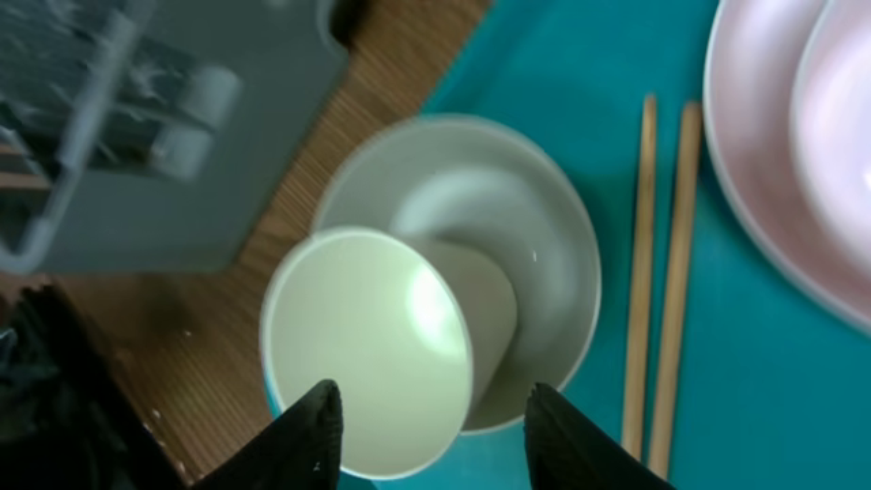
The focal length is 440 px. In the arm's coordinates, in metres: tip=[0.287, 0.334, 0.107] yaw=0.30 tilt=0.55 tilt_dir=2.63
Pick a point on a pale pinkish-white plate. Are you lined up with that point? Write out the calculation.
Pale pinkish-white plate: at (764, 27)
Going straight down, the gripper lands at: (475, 363)
Gap right in the image ≈ 0.082 m
Gap up in the image ≈ 0.110 m
Image right, in the arm's axes = (cos(yaw), sin(yaw)) = (cos(0.30), sin(0.30)) = (0.955, 0.296)
Image up, in the arm's axes = (-sin(yaw), cos(yaw)) = (-0.296, 0.955)
Move = gap right × image right + gap up × image up = 0.082 × (0.955, 0.296) + 0.110 × (-0.296, 0.955) = (0.046, 0.129) m
Target = tip + move = (0.287, 0.334) + (0.046, 0.129) = (0.333, 0.463) m
Distance to move = √(0.046² + 0.129²) = 0.137 m
Lined up (within 0.02 m)? 0.137 ≥ 0.02, so no
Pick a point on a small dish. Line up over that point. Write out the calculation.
Small dish: at (449, 181)
Going straight down, the gripper lands at: (475, 363)
Gap right in the image ≈ -0.038 m
Gap up in the image ≈ 0.059 m
Image right, in the arm's axes = (cos(yaw), sin(yaw)) = (cos(0.30), sin(0.30)) = (0.955, 0.296)
Image up, in the arm's axes = (-sin(yaw), cos(yaw)) = (-0.296, 0.955)
Move = gap right × image right + gap up × image up = -0.038 × (0.955, 0.296) + 0.059 × (-0.296, 0.955) = (-0.054, 0.045) m
Target = tip + move = (0.287, 0.334) + (-0.054, 0.045) = (0.233, 0.379) m
Distance to move = √((-0.054)² + 0.045²) = 0.070 m
Lined up to begin with (within 0.02 m)? 0.070 ≥ 0.02, so no
